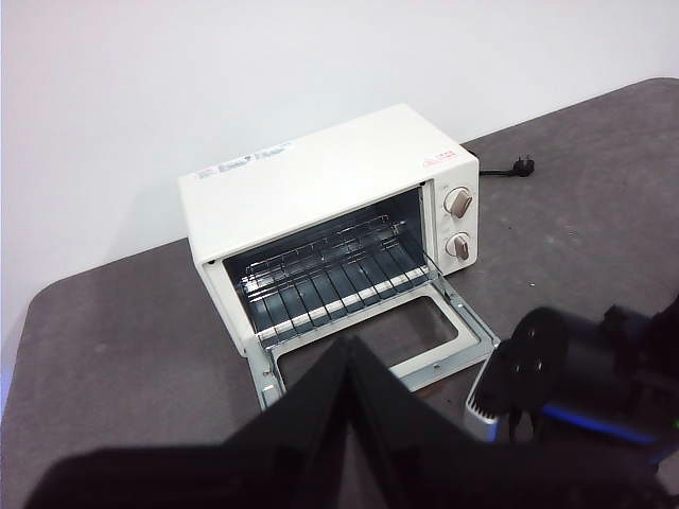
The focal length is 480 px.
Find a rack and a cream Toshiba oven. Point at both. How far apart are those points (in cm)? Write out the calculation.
Rack: at (366, 262), depth ≈ 73.9 cm
Cream Toshiba oven: at (293, 222), depth ≈ 55.6 cm
Difference across the image ≈ 10.4 cm
Depth difference = 73.9 - 55.6 = 18.3 cm
Total distance = √(difference across the image² + depth difference²) = √(10.4² + 18.3²) = 21.0 cm
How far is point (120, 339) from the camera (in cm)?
75.2
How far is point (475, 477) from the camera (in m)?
0.052
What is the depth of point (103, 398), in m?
0.672
